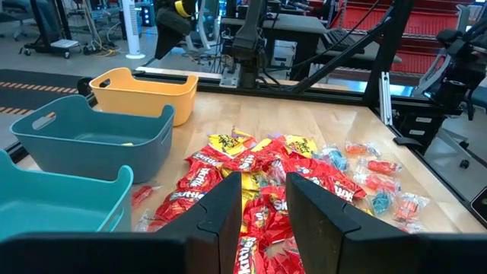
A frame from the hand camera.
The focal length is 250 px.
is the blue bin near (53, 202) close enough for the fingertips if they can only reach 20 centimetres?

Nope.

Determine which of the red candy packet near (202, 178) and the yellow bin near (131, 96) is farther from the gripper's fingertips and name it.

The yellow bin.

